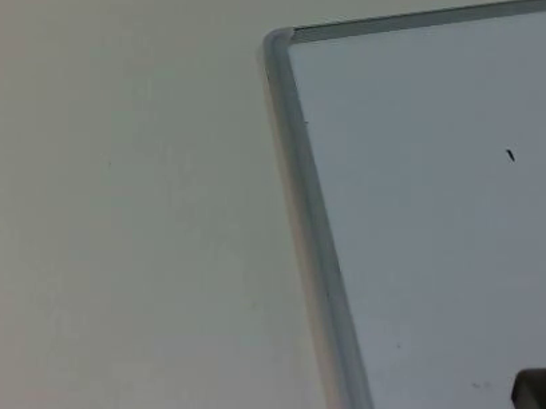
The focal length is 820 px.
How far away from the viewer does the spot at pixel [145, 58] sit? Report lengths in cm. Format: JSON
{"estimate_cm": 60}
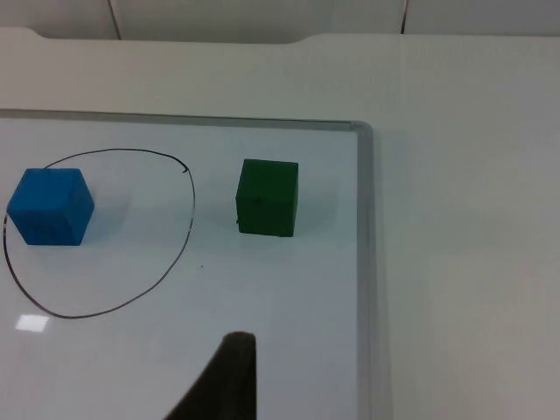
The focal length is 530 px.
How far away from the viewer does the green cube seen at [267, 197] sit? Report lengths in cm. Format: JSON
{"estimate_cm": 45}
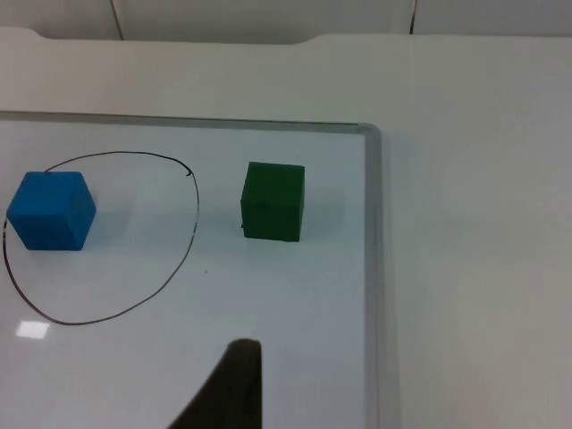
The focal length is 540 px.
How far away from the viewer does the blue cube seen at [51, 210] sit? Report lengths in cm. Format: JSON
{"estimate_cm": 45}
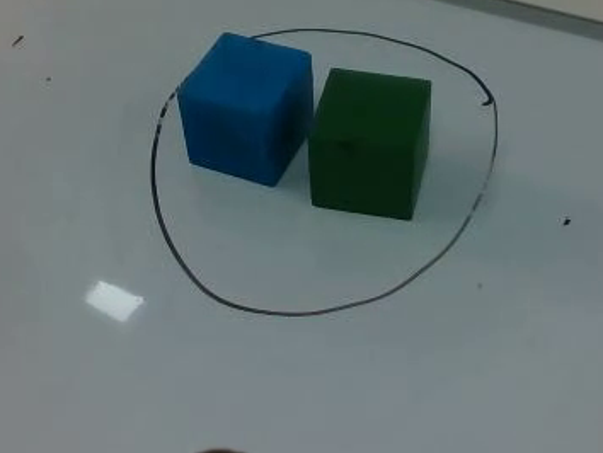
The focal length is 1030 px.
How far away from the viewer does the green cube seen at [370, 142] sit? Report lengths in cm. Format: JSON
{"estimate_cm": 47}
